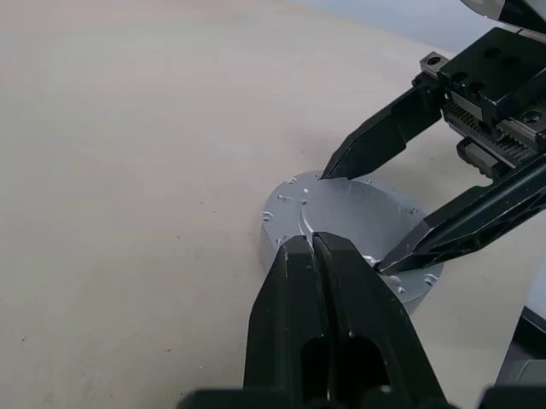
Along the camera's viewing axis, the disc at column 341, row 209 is 174 millimeters out.
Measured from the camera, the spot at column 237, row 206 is 201 millimeters away.
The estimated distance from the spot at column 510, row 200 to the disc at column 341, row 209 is 74 millimeters.
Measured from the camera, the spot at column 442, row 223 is 126 millimeters away.
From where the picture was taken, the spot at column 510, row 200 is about 119 millimeters away.
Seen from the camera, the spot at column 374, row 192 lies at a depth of 186 millimeters.
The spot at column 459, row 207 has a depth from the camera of 126 millimeters.
